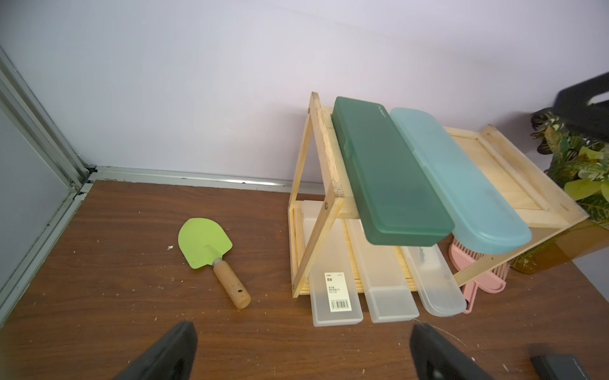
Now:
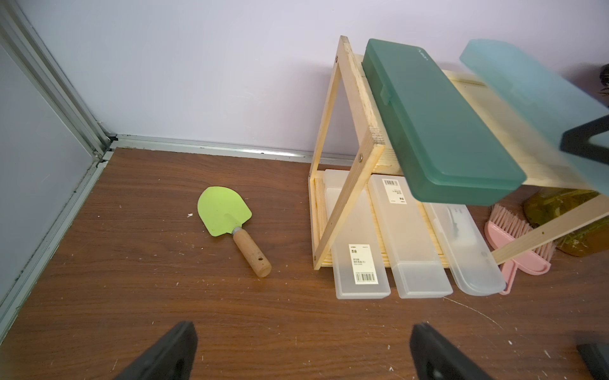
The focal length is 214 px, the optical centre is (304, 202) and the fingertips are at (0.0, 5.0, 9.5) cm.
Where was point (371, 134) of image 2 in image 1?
[333, 188]
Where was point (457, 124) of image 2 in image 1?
[403, 179]
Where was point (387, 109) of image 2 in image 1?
[349, 161]
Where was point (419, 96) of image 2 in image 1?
[374, 153]
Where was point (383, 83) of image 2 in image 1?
[346, 138]
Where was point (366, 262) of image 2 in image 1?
[340, 290]
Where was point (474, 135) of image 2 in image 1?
[415, 188]
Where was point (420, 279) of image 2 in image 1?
[390, 304]
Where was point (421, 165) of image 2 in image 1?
[371, 217]
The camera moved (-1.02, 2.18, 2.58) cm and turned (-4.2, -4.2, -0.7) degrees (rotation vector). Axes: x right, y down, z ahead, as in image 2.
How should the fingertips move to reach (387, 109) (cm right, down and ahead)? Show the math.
Same point in image 1: (349, 161)
Lens distortion: small
With the camera's turn undone = (349, 161) rotated by (4.2, 4.2, 0.7) degrees = (367, 144)
Shift in y = 144 - 109 = 35 px
Pixels from centre = 144 - 202 = -58 px
Depth = (focal length × move down - pixels from centre × move ahead) / shift = (214 × 2.18 - (-58) × 2.58) / 35 = (466.52 - (-149.64)) / 35 = 616.16 / 35 = 17.6 cm
Right of the camera ≈ 6.8 cm
Down from the camera ≈ -7.2 cm
Offset = (right, down, depth) - fingertips = (6.8, -7.2, 17.6) - (0.0, 5.0, 9.5) = (6.8, -12.2, 8.1) cm
Between the fingers? no
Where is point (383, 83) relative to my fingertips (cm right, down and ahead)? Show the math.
Same point in image 1: (346, 138)
Lens distortion: small
With the camera's turn undone = (346, 138) rotated by (4.2, 4.2, 0.7) degrees = (365, 120)
Shift in y = 120 - 83 = 37 px
Pixels from centre = 120 - 202 = -82 px
Depth = (focal length × move down - pixels from centre × move ahead) / shift = (214 × 2.18 - (-82) × 2.58) / 37 = (466.52 - (-211.56)) / 37 = 678.08 / 37 = 18.3 cm
Right of the camera ≈ 6.8 cm
Down from the camera ≈ -9.6 cm
Offset = (right, down, depth) - fingertips = (6.8, -9.6, 18.3) - (0.0, 5.0, 9.5) = (6.8, -14.6, 8.8) cm
Between the fingers? no
